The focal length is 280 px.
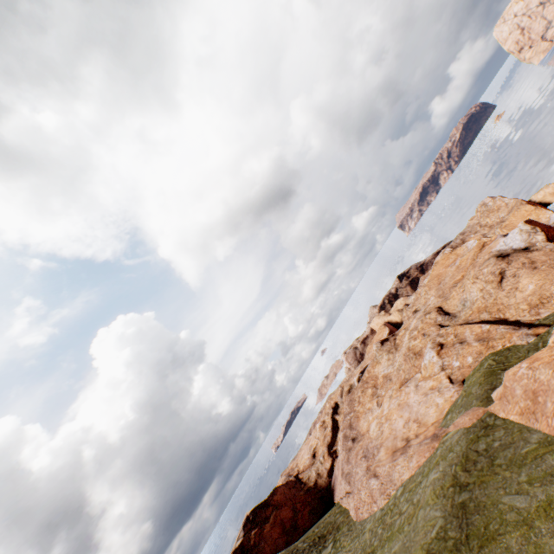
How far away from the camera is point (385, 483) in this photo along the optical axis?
22.3 m

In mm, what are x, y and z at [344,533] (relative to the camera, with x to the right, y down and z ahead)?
(5960, 22513, 24297)

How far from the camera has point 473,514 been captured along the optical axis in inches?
458

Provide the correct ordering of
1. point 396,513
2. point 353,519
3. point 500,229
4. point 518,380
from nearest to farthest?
point 518,380
point 396,513
point 353,519
point 500,229

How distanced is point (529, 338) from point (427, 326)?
1386 centimetres

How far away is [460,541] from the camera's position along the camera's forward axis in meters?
11.0

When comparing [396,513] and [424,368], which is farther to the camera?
[424,368]

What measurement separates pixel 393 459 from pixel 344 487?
34.1 ft

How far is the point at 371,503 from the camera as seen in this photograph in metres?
23.0

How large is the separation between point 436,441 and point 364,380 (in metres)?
32.6

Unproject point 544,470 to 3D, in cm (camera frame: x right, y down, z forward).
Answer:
(1028, 742, 1062)

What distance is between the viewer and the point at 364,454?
3020 centimetres

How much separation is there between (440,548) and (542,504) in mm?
4528

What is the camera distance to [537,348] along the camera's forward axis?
61.0 feet

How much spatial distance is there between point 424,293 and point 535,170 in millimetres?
48772

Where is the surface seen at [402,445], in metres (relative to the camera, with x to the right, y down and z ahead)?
(11.30, 15.11, 24.86)

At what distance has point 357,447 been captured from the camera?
33938 mm

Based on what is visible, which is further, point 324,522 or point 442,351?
point 324,522

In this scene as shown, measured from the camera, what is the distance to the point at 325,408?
69.7 meters

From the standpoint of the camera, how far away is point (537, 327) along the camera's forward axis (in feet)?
67.7

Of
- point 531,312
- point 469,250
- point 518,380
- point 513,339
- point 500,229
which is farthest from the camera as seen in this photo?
point 500,229

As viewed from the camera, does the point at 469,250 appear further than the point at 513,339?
Yes

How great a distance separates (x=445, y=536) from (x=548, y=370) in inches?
345
